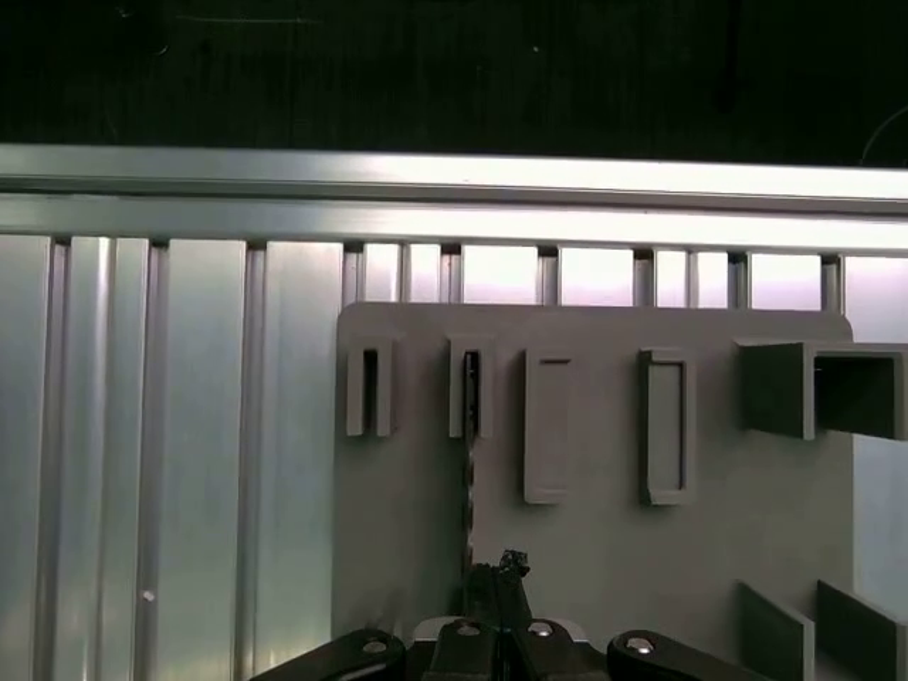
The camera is 9 inches above the table.
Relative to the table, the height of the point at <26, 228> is 0 inches.
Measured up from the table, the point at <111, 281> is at 0 inches.
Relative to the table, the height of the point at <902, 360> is 2 inches.
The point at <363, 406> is 1 inch above the table.
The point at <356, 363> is 1 inch above the table.
